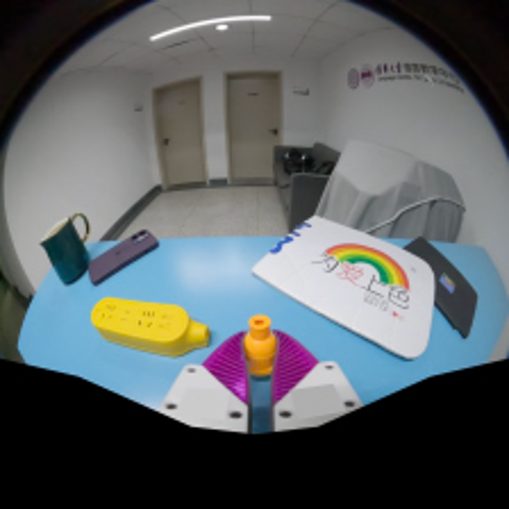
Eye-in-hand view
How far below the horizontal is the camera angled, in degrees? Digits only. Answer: 38
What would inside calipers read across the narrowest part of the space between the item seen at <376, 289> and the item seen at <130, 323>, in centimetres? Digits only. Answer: 11.2
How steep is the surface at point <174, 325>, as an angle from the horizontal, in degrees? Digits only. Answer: 1
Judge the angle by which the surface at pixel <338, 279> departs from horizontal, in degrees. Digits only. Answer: 5
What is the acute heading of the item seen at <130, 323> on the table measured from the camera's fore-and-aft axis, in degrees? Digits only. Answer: 89
